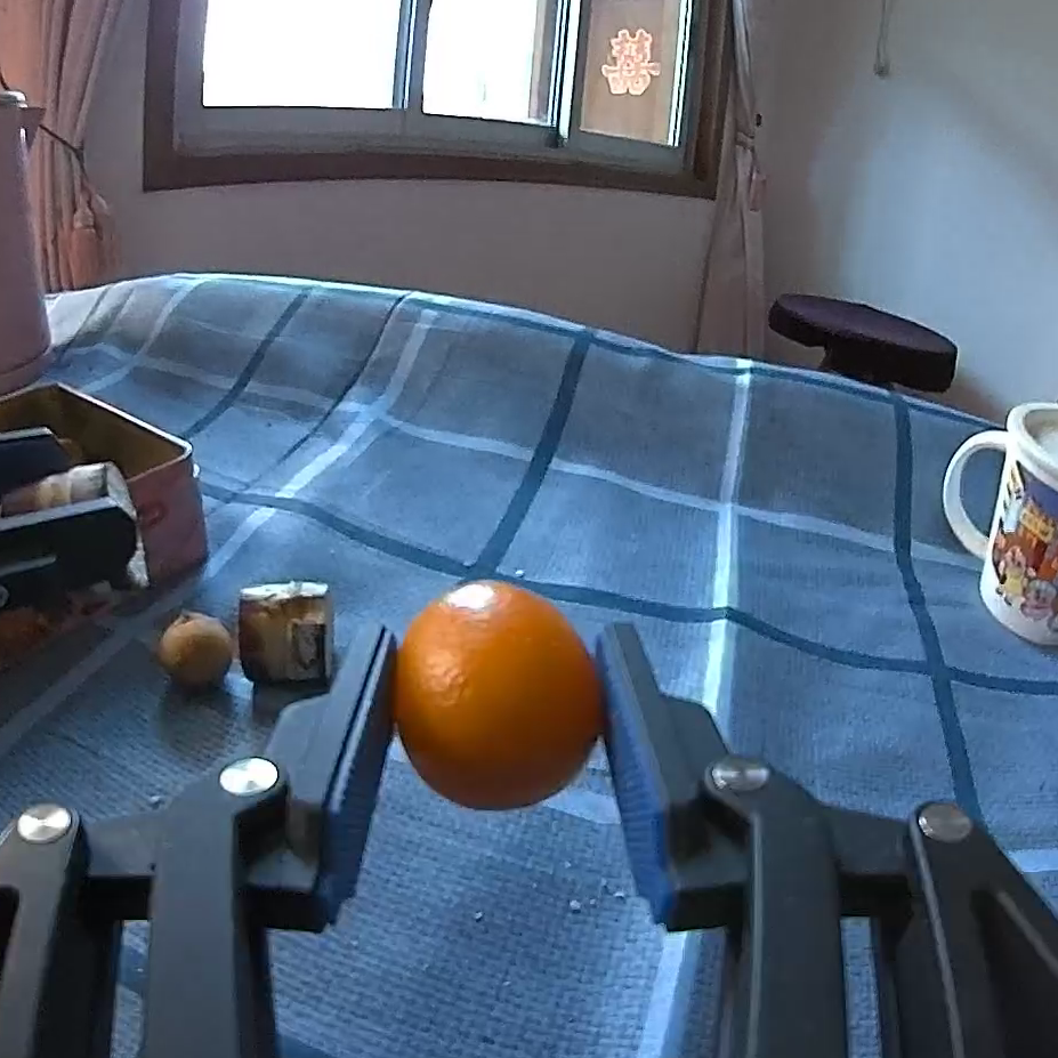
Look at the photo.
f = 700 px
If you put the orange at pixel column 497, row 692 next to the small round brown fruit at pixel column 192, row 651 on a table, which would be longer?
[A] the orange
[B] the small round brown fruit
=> [A] the orange
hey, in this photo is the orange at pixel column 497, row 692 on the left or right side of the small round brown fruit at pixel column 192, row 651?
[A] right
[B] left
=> [A] right
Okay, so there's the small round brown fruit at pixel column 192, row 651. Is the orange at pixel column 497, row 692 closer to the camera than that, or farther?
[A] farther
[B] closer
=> [B] closer
